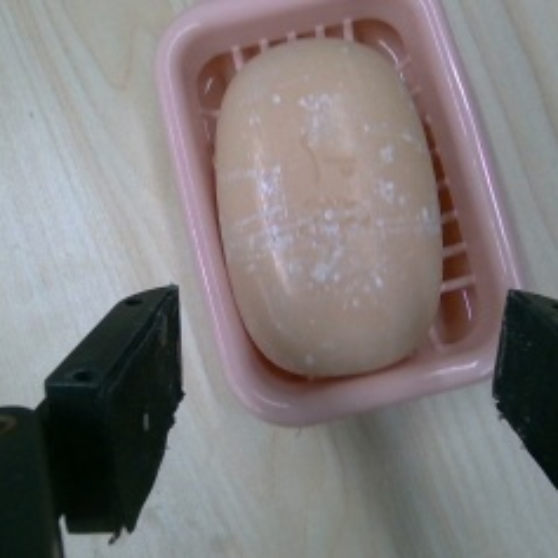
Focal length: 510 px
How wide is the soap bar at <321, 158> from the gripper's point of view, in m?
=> 0.056 m
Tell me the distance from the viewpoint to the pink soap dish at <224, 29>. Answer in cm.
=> 14.7 cm
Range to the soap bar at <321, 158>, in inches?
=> 5.1 in
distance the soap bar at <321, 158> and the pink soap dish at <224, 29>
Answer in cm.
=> 5.3 cm
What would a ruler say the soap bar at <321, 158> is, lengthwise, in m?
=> 0.089 m
